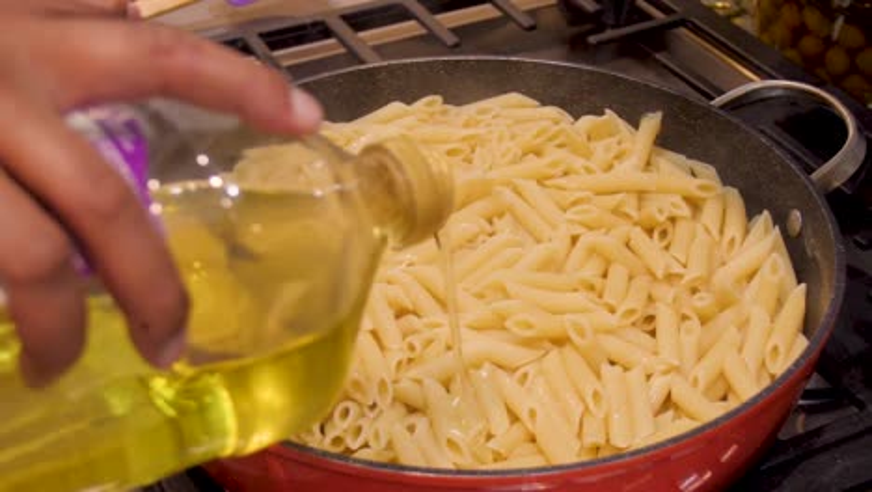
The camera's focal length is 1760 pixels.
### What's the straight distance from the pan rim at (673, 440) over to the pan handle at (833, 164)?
24.2 cm

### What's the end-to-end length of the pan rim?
26.0 cm

